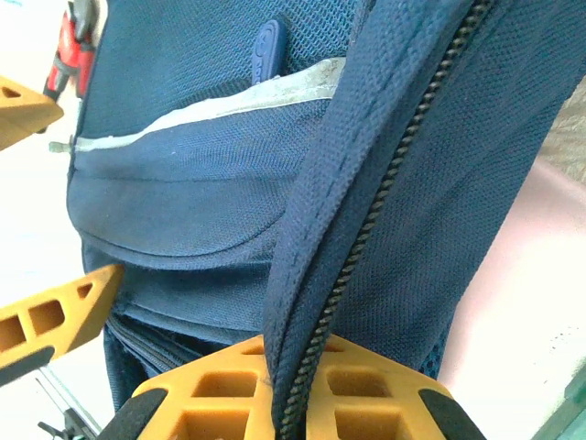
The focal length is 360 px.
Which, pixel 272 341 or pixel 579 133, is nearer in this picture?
pixel 272 341

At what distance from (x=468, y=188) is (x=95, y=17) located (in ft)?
1.602

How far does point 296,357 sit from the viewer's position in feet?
0.199

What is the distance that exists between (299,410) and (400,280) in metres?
0.047

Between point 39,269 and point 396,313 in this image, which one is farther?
point 39,269

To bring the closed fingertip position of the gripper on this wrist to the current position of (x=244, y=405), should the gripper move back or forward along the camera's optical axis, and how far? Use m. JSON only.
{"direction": "back", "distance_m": 0.034}

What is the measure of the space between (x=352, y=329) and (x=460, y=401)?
86mm

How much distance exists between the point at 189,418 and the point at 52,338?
10.0cm

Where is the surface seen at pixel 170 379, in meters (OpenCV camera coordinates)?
(-0.022, 0.030, 0.067)

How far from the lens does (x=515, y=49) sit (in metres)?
0.070

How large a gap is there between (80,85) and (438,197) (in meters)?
0.496

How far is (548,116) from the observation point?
0.287 feet

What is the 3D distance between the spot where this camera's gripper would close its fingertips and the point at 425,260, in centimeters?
4.2

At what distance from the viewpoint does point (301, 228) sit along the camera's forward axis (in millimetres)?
64

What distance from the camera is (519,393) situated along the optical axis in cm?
13.3

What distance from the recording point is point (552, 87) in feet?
0.267

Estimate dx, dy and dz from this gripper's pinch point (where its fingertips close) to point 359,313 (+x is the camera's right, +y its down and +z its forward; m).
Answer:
(0.018, -0.008, 0.003)

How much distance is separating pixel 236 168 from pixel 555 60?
8.7cm

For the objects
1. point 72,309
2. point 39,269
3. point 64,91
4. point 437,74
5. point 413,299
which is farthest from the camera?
point 39,269

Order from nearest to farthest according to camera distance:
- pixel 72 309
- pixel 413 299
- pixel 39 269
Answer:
1. pixel 413 299
2. pixel 72 309
3. pixel 39 269

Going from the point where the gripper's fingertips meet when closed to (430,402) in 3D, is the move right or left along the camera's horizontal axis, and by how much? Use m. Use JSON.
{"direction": "right", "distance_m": 0.023}

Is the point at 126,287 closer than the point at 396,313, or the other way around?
the point at 396,313

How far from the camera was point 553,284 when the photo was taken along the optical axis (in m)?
0.123

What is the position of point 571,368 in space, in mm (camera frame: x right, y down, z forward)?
(96, 51, 122)

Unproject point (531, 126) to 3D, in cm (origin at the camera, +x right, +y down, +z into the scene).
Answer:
(5.9, -2.2, 8.8)

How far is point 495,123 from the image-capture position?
0.257 feet

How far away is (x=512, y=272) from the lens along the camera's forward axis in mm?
131
